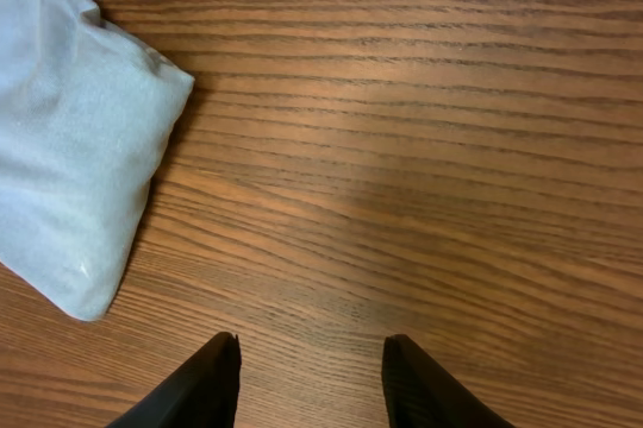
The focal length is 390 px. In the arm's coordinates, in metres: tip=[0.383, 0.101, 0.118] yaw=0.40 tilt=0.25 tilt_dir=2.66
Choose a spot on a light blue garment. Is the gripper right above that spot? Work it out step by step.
Light blue garment: at (63, 95)
Spot straight below the gripper: (346, 223)
Error right in the image ≈ -0.141 m
Error up in the image ≈ 0.067 m
Image right, in the arm's axes = (cos(yaw), sin(yaw)) = (cos(0.40), sin(0.40)) = (0.921, 0.389)
Image up, in the arm's axes = (-sin(yaw), cos(yaw)) = (-0.389, 0.921)
Move = error right × image right + error up × image up = -0.141 × (0.921, 0.389) + 0.067 × (-0.389, 0.921) = (-0.156, 0.007) m
New position = tip + move = (0.383, 0.101) + (-0.156, 0.007) = (0.227, 0.108) m
Length of the move = √((-0.156)² + 0.007²) = 0.156 m
Lined up (within 0.02 m)? 0.156 ≥ 0.02, so no
